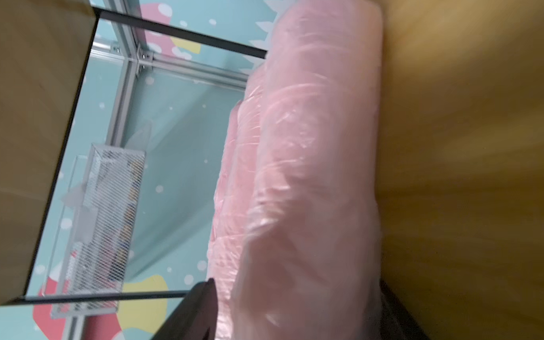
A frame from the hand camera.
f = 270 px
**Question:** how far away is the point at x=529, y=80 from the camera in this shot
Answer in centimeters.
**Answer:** Close to 5.8 centimeters.

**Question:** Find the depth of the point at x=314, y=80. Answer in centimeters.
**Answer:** 9.9 centimeters from the camera.

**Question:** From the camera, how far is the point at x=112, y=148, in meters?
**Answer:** About 0.488 meters from the camera.

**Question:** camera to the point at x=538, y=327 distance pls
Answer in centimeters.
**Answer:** The depth is 5.6 centimeters.

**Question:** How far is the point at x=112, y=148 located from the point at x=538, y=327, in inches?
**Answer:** It comes to 21.8 inches.

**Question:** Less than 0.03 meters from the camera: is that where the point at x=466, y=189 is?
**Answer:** No.

